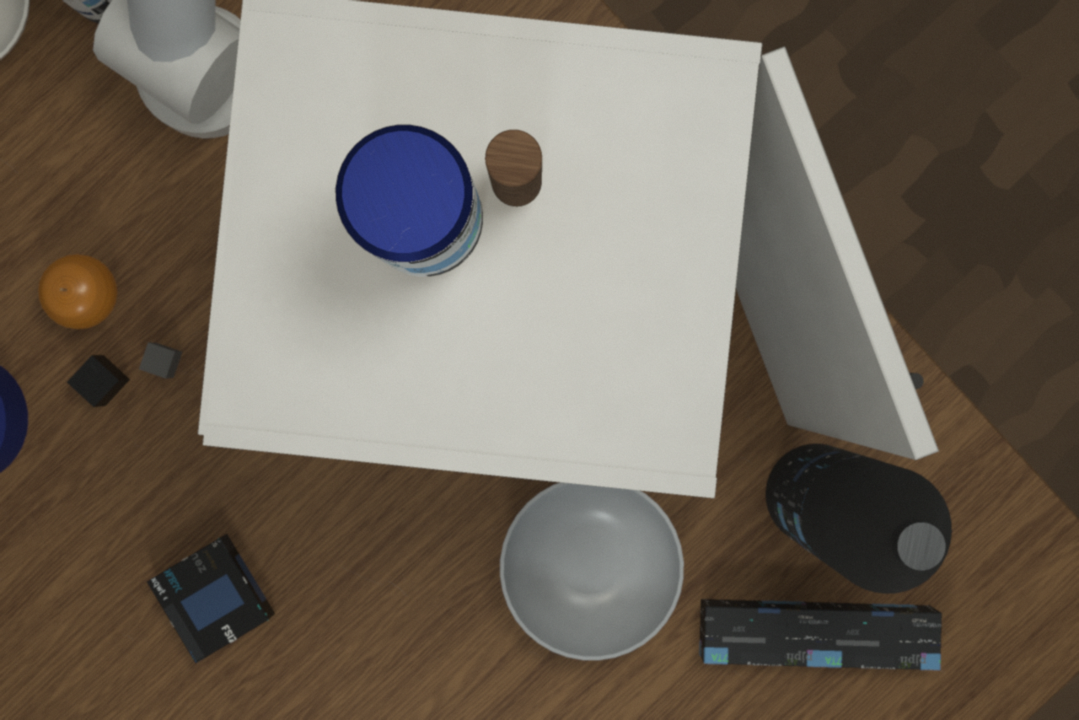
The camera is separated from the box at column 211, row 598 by 110cm.
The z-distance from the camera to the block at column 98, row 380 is 110cm.
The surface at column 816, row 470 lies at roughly 99cm from the camera.
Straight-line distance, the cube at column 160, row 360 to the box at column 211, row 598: 21cm.
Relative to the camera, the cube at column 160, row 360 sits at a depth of 111cm.
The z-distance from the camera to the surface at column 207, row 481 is 113cm.
